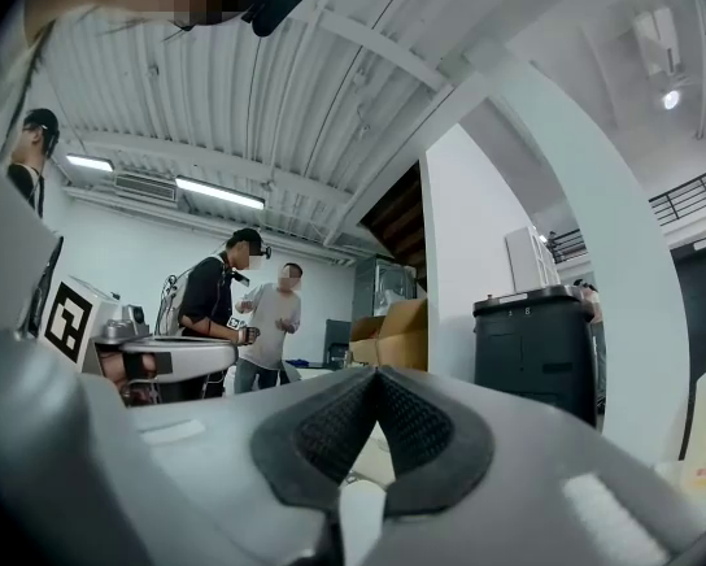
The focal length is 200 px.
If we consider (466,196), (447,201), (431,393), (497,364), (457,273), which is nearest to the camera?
(431,393)

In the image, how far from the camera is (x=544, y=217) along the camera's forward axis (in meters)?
3.690

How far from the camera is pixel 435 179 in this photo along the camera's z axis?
4.451 ft

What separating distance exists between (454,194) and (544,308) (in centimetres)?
122.1

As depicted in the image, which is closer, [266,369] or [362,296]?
[266,369]

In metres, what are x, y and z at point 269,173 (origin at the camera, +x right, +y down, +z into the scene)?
(-1.003, -1.252, 2.030)

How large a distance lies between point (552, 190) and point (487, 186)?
4.144 m

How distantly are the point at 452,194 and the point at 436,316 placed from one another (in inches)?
41.96

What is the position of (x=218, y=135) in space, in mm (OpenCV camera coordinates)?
(-1522, -1556, 1623)

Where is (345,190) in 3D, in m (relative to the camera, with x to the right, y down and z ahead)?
(-0.113, -1.214, 2.418)

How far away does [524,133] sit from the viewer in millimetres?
2667

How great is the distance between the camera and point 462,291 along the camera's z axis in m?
1.182

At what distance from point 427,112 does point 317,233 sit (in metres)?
2.742

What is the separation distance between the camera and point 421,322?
49.49 inches

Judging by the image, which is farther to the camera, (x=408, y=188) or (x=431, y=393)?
(x=408, y=188)

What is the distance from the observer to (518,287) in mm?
1522

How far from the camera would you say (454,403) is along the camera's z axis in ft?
0.208

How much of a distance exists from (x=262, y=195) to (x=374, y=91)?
82.07 inches

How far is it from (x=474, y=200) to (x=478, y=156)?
1158 millimetres

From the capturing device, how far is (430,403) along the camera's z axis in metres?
0.068

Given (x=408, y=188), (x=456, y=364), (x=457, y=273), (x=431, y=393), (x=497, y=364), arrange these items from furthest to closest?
(x=408, y=188) → (x=457, y=273) → (x=456, y=364) → (x=497, y=364) → (x=431, y=393)

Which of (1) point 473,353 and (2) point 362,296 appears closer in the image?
(1) point 473,353

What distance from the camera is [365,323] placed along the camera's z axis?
5.056ft
